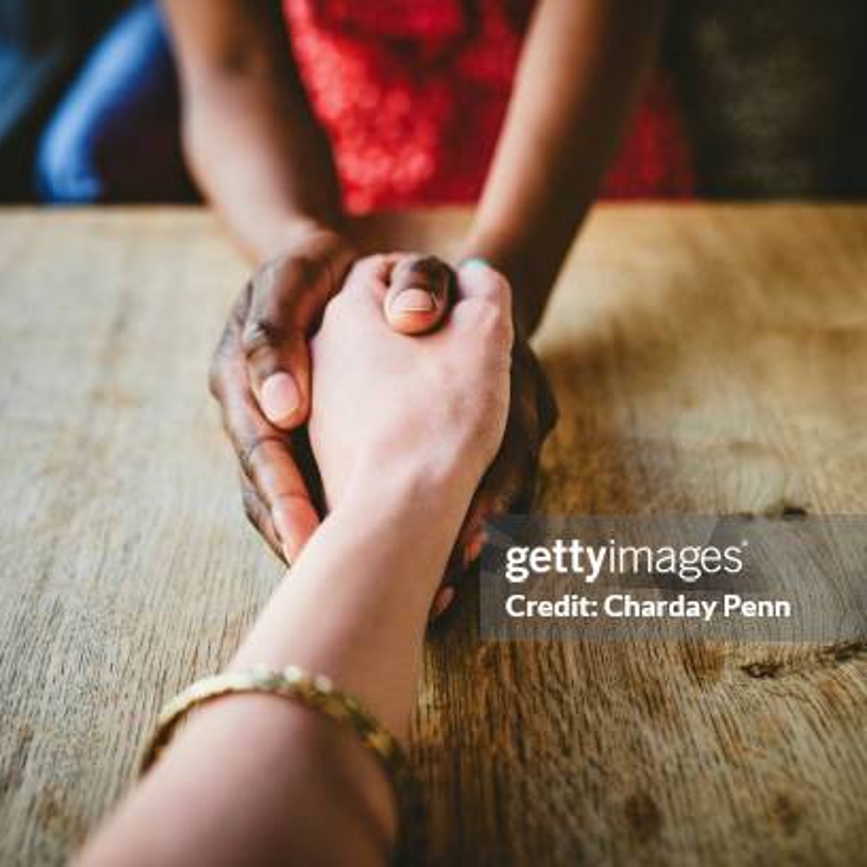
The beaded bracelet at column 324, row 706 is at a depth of 35.5cm.
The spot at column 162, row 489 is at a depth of 48.0cm.
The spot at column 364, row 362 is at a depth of 46.9cm.
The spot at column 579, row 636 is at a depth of 41.6cm.
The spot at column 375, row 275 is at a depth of 50.5cm.
